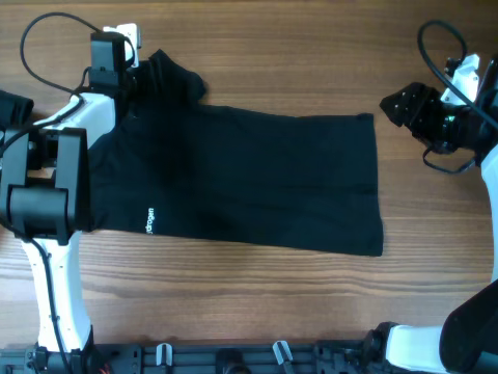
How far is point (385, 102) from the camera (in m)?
0.764
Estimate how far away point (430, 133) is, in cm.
69.4
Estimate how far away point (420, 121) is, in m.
0.688
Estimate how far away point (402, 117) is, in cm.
70.8
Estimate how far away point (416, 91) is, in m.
0.695
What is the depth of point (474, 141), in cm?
57.0
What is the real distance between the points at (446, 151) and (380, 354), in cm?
32.2
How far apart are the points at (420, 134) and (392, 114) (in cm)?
5.2
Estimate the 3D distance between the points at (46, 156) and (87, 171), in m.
0.057
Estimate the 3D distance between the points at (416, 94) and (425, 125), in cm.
4.8
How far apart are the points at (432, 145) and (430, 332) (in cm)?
28.7
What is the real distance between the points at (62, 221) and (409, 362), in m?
0.474
